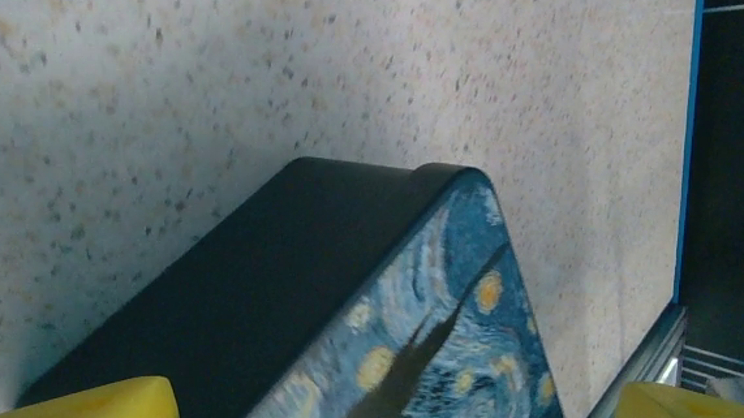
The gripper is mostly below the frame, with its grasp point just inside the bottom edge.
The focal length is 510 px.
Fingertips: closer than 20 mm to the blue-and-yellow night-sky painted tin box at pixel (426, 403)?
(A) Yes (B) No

(B) No

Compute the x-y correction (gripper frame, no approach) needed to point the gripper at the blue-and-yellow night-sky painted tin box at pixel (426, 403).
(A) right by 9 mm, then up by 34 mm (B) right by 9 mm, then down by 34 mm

(B) right by 9 mm, then down by 34 mm

